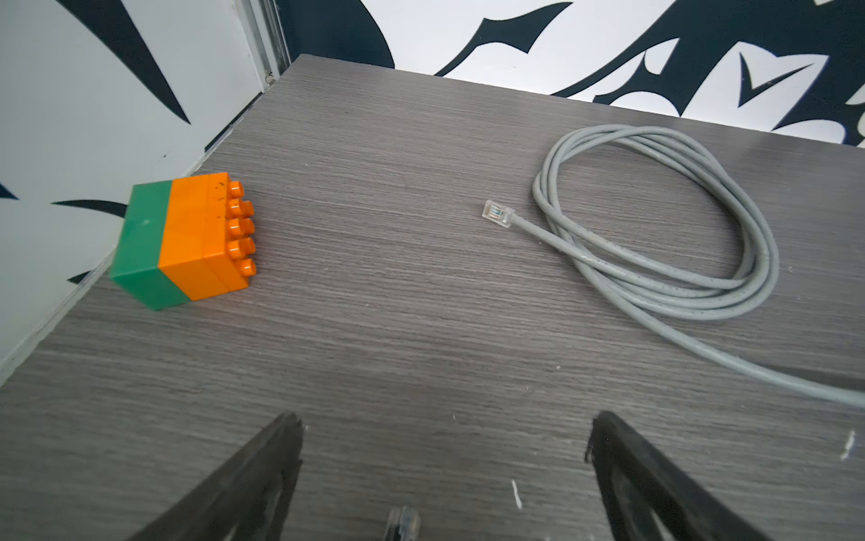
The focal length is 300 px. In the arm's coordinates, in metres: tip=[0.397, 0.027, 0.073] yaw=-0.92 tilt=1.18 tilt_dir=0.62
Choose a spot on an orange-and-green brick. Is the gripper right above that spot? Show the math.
Orange-and-green brick: at (184, 246)
Spot straight below the gripper: (428, 467)
Error right in the picture ≈ -0.134 m
Error up in the picture ≈ 0.087 m
Picture right, in the arm's axes = (cos(yaw), sin(yaw)) = (cos(-0.92), sin(-0.92)) = (0.606, -0.796)
Picture up, in the arm's axes = (-sin(yaw), cos(yaw)) = (0.796, 0.606)
Move = error right × picture right + error up × picture up = -0.134 × (0.606, -0.796) + 0.087 × (0.796, 0.606) = (-0.012, 0.159) m
Goal = tip + move = (0.397, 0.027) + (-0.012, 0.159) = (0.385, 0.186) m
Distance to move = √((-0.012)² + 0.159²) = 0.159 m
Lined up (within 0.02 m)? 0.159 ≥ 0.02, so no
